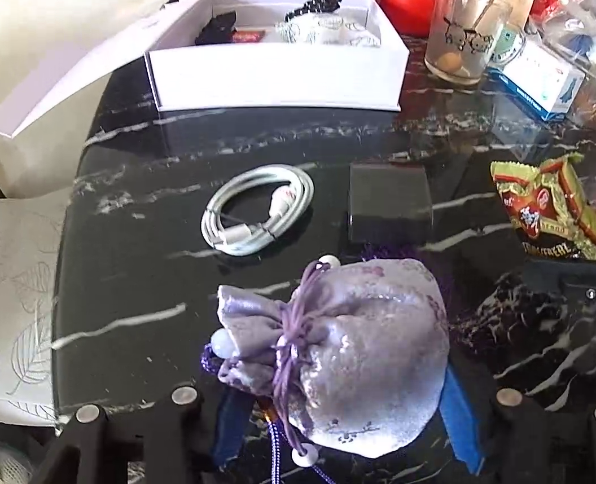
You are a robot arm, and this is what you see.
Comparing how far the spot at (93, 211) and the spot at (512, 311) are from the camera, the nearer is the spot at (512, 311).
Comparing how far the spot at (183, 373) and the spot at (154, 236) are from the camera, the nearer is the spot at (183, 373).
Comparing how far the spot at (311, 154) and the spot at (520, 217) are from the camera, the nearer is the spot at (520, 217).
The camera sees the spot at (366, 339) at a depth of 8 centimetres.
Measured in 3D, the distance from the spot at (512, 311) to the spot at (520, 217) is 6 centimetres.
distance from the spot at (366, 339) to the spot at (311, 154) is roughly 20 centimetres
